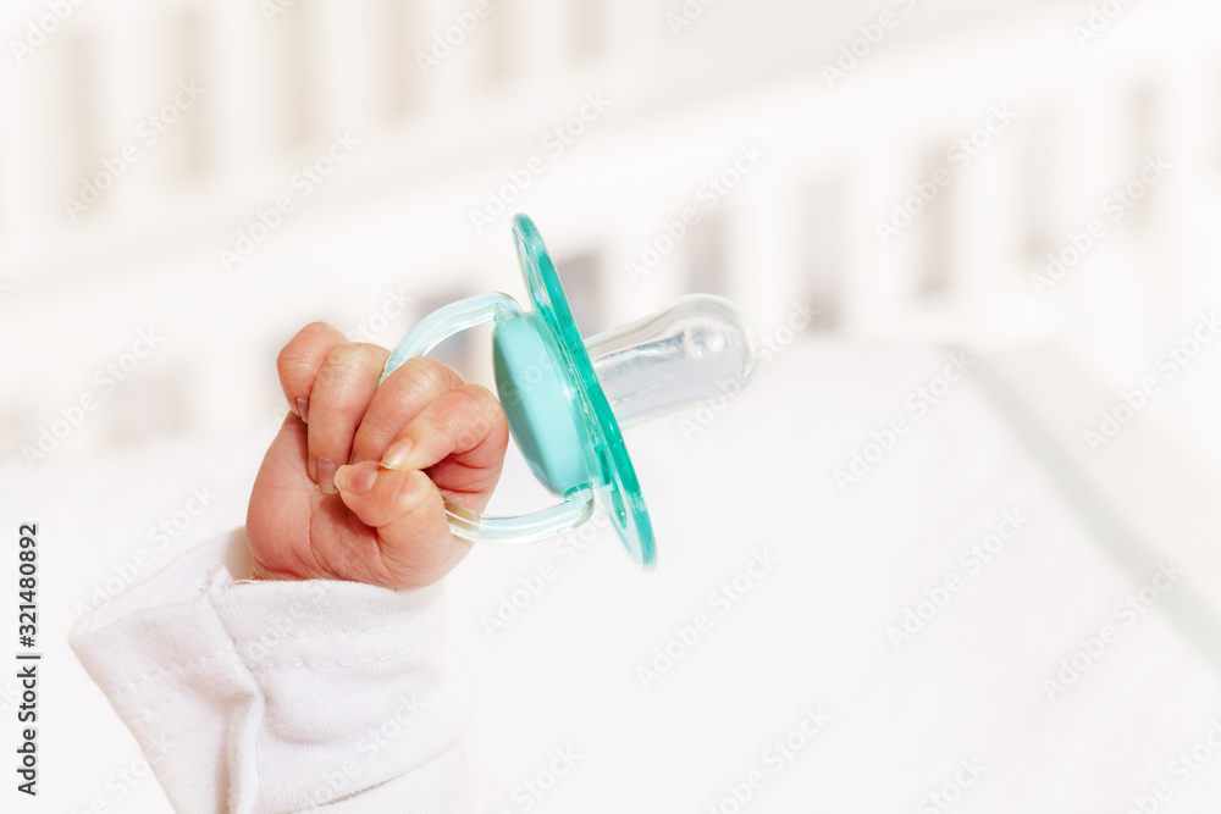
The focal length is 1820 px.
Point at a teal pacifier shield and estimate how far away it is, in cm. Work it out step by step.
Pixel: (583, 405)
Endpoints: (514, 217), (646, 569)
Apparent span = sqrt((646 - 514)^2 + (569 - 217)^2) = 376 px
Real span: about 4.3 cm
Depth = focal length * real span / apparent span = 1820 * 4.3 / 376 = 20.8 cm
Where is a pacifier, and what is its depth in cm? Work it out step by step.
Pixel: (587, 394)
Endpoints: (448, 504), (752, 328)
Apparent span = sqrt((752 - 448)^2 + (504 - 328)^2) = 351 px
Real span: about 4.3 cm
Depth = focal length * real span / apparent span = 1820 * 4.3 / 351 = 22.3 cm
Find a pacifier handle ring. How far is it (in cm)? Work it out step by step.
Pixel: (456, 511)
Endpoints: (441, 309), (531, 541)
Apparent span = sqrt((531 - 441)^2 + (541 - 309)^2) = 249 px
Real span: about 3.1 cm
Depth = focal length * real span / apparent span = 1820 * 3.1 / 249 = 22.7 cm
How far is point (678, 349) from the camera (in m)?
0.231
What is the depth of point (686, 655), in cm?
34.0
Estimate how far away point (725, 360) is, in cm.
23.3
